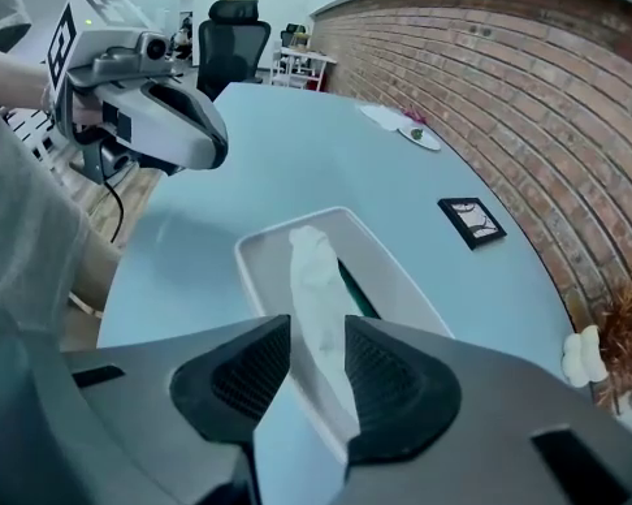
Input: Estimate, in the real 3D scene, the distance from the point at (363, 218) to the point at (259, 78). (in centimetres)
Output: 119.0 cm.
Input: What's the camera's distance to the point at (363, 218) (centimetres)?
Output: 27.9 cm.
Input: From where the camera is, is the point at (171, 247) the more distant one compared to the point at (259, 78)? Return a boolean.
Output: False
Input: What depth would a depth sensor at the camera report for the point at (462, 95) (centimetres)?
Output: 46.8 cm.
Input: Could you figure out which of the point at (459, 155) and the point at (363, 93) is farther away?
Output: The point at (363, 93).
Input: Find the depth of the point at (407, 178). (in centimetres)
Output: 36.7 cm.
